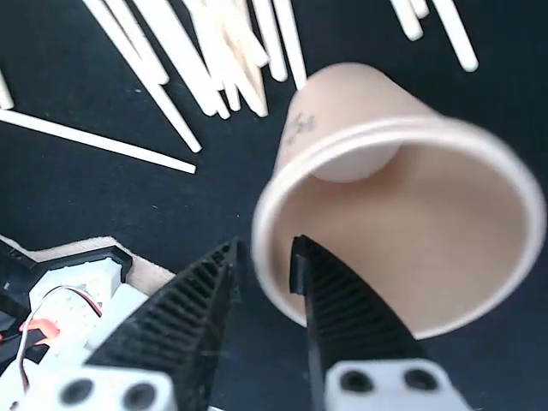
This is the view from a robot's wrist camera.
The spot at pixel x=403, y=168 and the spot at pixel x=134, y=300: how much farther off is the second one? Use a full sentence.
From the camera, the spot at pixel x=134, y=300 is more distant than the spot at pixel x=403, y=168 by 3.0 cm.
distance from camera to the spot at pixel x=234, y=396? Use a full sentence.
Measured from the camera, the spot at pixel x=234, y=396 is 29.9 cm away.
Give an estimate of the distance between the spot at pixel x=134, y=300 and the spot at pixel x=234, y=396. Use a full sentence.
The spot at pixel x=134, y=300 and the spot at pixel x=234, y=396 sit about 14.1 cm from each other.
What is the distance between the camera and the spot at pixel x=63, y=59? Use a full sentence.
The scene depth at the spot at pixel x=63, y=59 is 17.9 cm.
